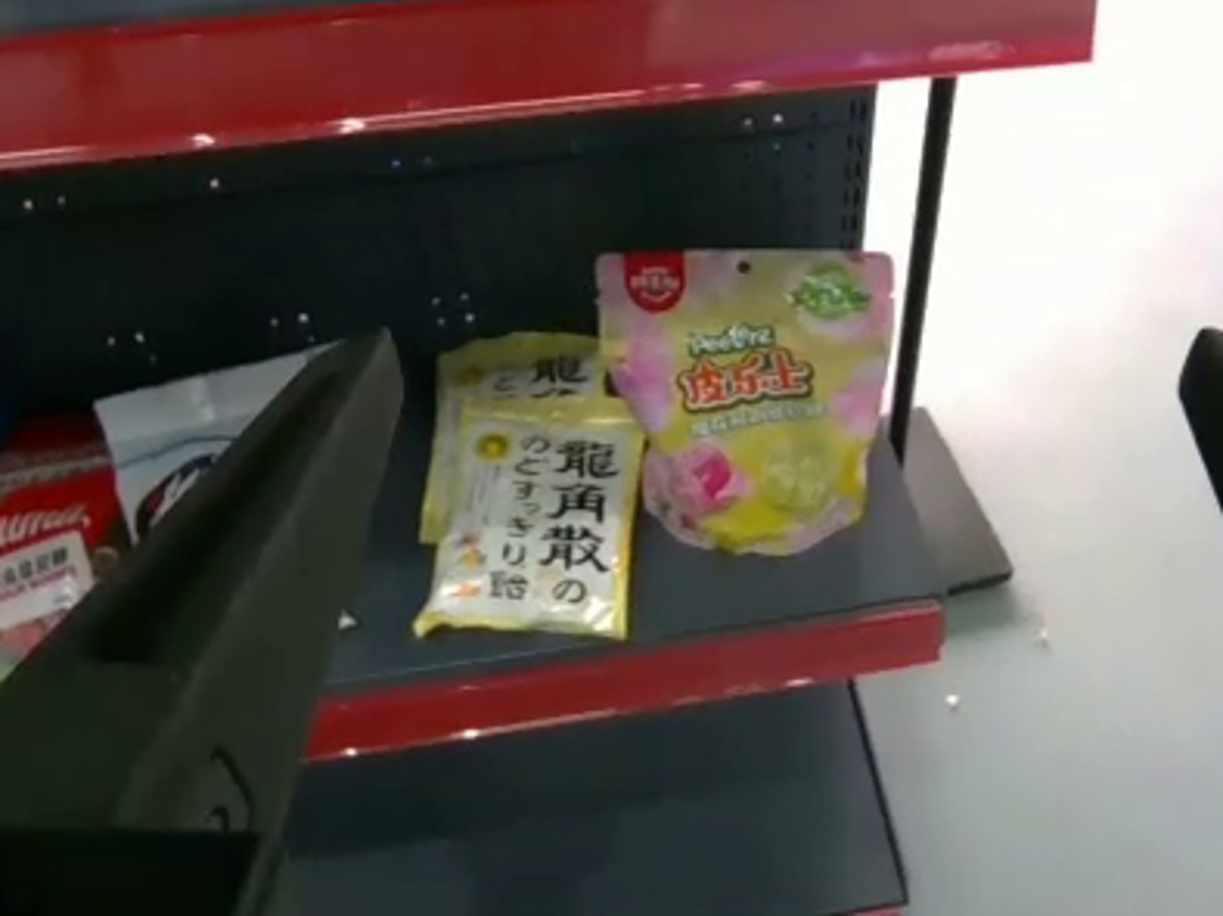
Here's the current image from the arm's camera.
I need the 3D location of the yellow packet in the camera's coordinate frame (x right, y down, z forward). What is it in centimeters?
-11.7, 9.1, 67.3
